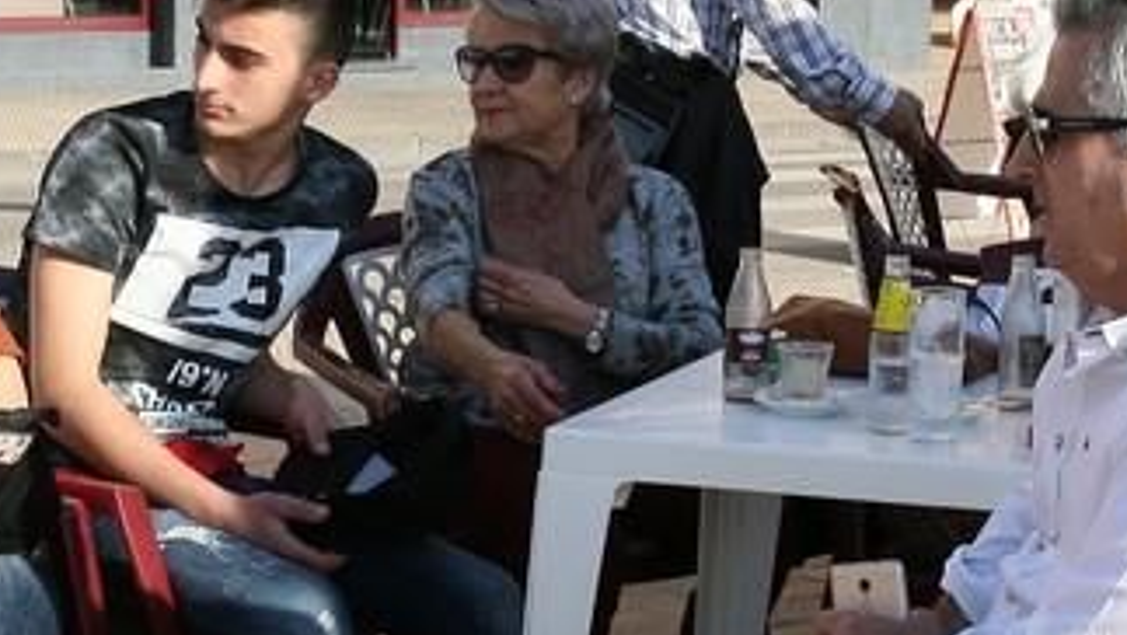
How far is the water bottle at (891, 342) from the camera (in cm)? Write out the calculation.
Edge pixels: (896, 256), (885, 429)
Real size ≈ 24.3 cm
Size in pixels = sqrt((896 - 885)^2 + (429 - 256)^2) = 173 px
Focal length ≈ 3210 px
Depth = focal length * real size / size in pixels = 3210 * 24.3 / 173 = 450.9 cm
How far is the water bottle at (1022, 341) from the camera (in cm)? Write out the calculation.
Edge pixels: (1027, 253), (1024, 408)
Real size ≈ 21.9 cm
Size in pixels = sqrt((1027 - 1024)^2 + (408 - 253)^2) = 155 px
Depth = focal length * real size / size in pixels = 3210 * 21.9 / 155 = 453.5 cm
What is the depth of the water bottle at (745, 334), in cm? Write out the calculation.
Edge pixels: (754, 248), (745, 401)
Real size ≈ 21.1 cm
Size in pixels = sqrt((754 - 745)^2 + (401 - 248)^2) = 153 px
Depth = focal length * real size / size in pixels = 3210 * 21.1 / 153 = 442.7 cm
